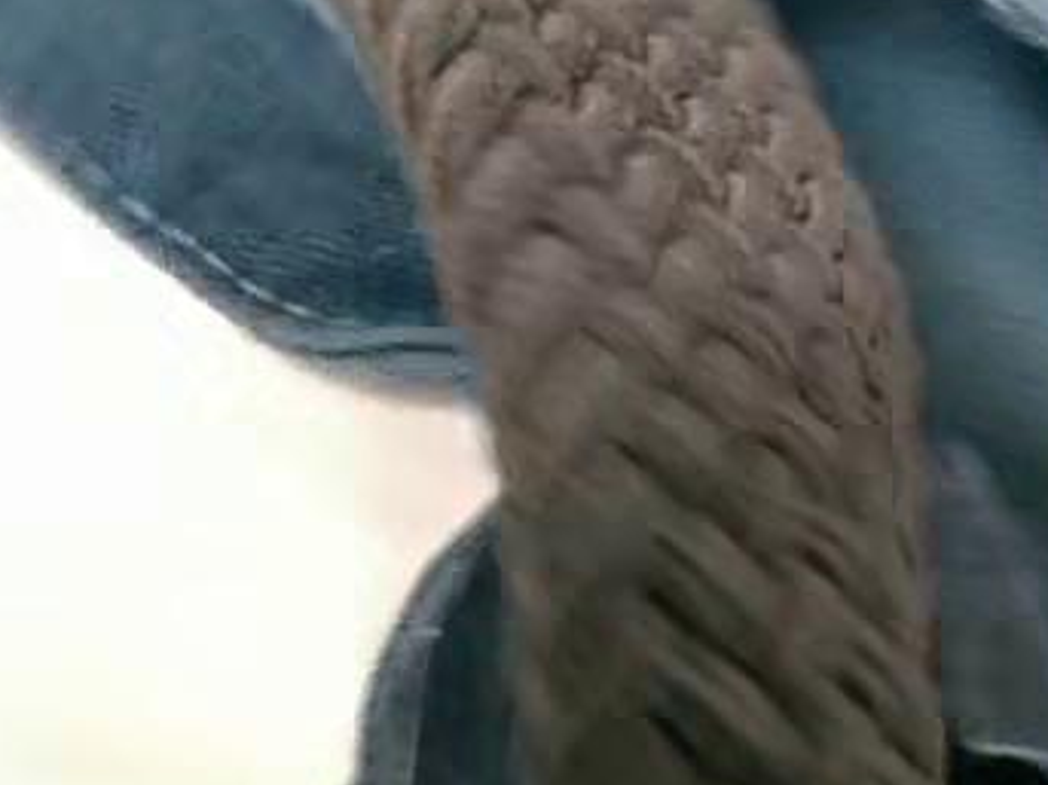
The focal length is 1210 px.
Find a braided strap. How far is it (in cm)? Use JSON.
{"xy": [664, 276], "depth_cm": 7.6}
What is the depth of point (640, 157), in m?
0.078
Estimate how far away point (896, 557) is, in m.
0.076
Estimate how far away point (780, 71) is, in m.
0.088
